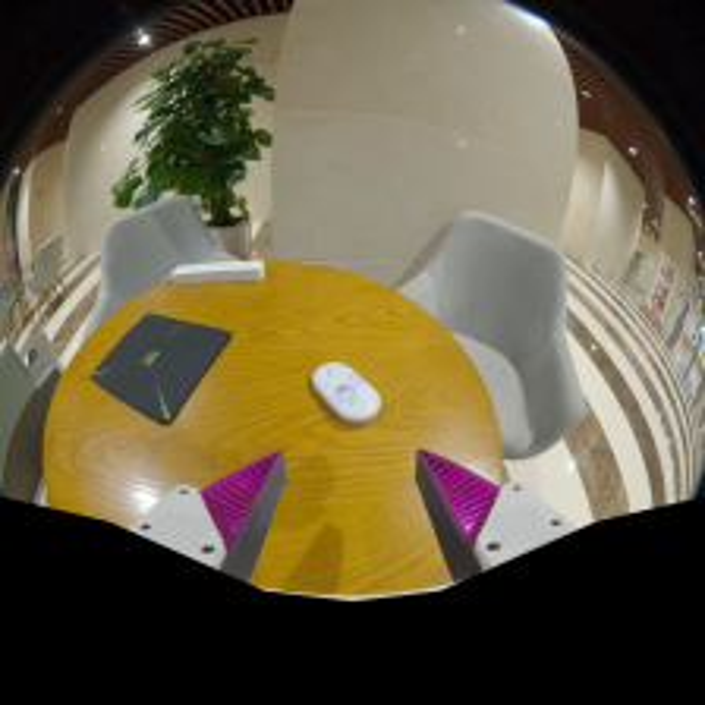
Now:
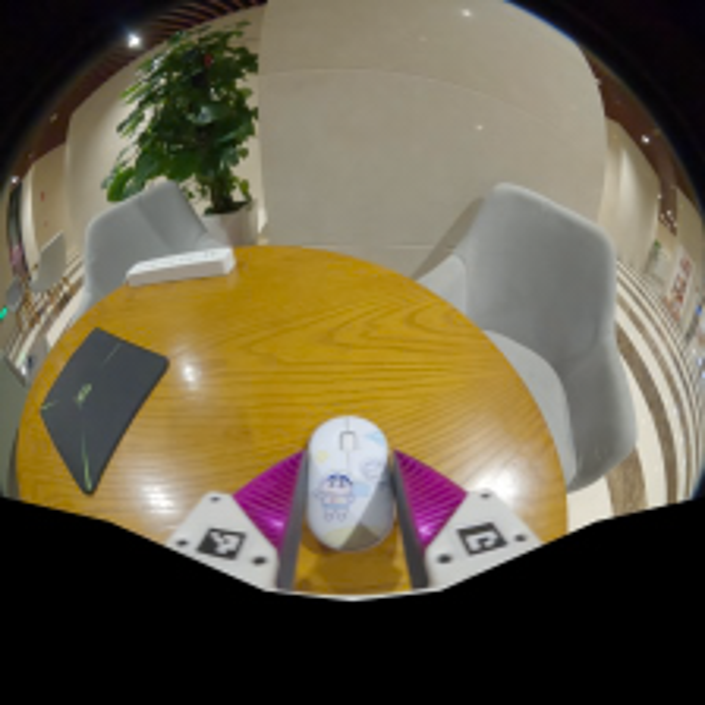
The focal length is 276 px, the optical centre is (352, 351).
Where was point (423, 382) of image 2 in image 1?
[397, 345]
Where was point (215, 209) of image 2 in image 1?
[215, 222]
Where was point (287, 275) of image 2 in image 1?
[306, 283]
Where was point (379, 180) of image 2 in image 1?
[366, 209]
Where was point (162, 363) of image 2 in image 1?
[226, 336]
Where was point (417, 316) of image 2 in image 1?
[394, 310]
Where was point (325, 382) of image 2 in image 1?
[341, 344]
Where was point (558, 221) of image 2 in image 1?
[515, 241]
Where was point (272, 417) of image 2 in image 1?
[311, 361]
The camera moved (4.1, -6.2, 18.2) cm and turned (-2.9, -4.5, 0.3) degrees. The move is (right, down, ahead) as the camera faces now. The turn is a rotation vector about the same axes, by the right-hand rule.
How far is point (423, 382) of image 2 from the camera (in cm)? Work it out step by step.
Match in image 1: (397, 345)
Lens distortion: small
With the camera's turn undone = (397, 345) rotated by (2.9, 4.5, -0.3) degrees = (420, 330)
Disparity in y = 330 - 382 = -52 px
Pixels from centre = 330 - 351 = -21 px
Depth = (focal length · move down - pixels from centre · move ahead) / disparity = (276 · (-6.2) - (-21) · 18.2) / (-52) = (-1711.2 - (-382.2)) / (-52) = -1329 / (-52) = 25.6 cm
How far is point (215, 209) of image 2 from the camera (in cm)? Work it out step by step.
Match in image 1: (215, 222)
Lens distortion: too large to triangulate
Estimated depth ≈ 141.6 cm
